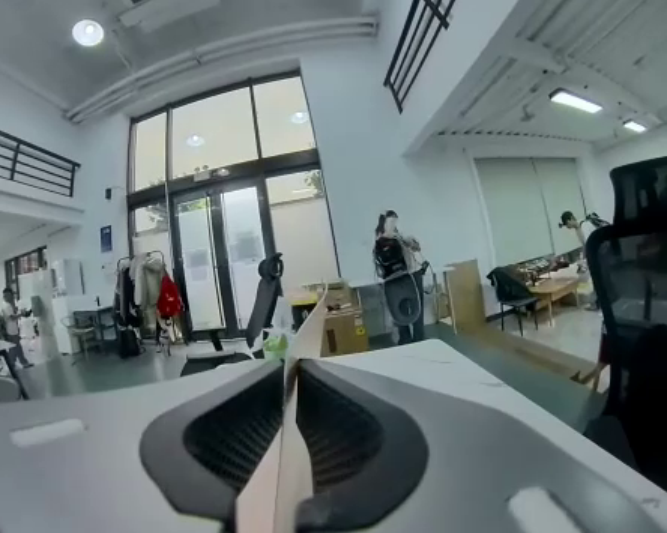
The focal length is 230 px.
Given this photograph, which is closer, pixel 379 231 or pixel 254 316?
pixel 254 316

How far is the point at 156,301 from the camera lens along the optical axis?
2.467 meters

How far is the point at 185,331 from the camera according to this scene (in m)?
2.906

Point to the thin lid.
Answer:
[272, 500]

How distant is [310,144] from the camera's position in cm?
309.6

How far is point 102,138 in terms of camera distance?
2443 millimetres

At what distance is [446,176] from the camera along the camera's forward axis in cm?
298.0

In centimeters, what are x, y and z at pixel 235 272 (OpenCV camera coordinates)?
(-143.3, 10.3, 311.0)

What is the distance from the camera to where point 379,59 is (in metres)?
2.867

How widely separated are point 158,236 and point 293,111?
2.991 m

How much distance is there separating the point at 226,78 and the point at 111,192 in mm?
2765

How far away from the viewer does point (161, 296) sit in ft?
8.183

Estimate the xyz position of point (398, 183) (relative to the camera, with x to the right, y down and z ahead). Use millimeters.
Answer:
(901, -1090, 2941)

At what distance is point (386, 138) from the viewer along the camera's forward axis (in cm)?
291.6

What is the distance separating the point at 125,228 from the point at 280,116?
3.220 meters

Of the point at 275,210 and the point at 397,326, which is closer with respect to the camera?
the point at 397,326

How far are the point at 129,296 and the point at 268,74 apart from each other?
430.7cm
